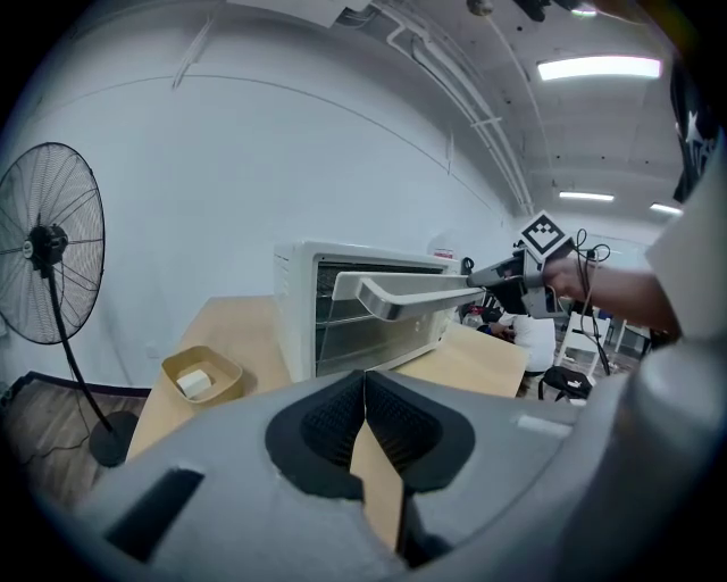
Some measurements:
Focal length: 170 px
Operator: What's the as-the-crow-flies distance from the point at (242, 254) to the point at (393, 182)?
[1] 4.2 ft
[2] 8.2 ft
Robot: 1
Operator: What's the as-the-crow-flies distance from the point at (419, 340) to the point at (414, 147)?
[1] 6.1 ft
[2] 3.1 ft
Robot: 1
Operator: What's the as-the-crow-flies distance from the point at (420, 202) to the point at (486, 183)?
[1] 6.8 ft
[2] 4.4 ft
Robot: 1
